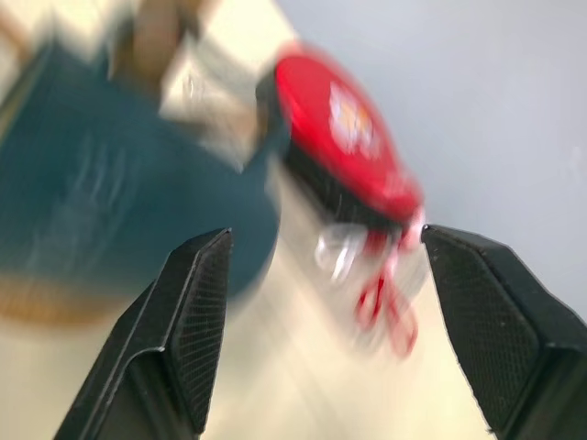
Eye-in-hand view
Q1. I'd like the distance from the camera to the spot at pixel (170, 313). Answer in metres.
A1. 0.062 m.

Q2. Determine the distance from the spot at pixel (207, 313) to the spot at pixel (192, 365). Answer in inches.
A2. 0.5 in.

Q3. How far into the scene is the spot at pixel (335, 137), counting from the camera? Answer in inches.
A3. 13.4 in.

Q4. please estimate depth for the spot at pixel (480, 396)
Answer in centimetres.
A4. 7.3 cm.

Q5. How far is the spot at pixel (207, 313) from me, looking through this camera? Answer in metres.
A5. 0.076 m.

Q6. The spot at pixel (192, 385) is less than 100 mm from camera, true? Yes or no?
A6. Yes.

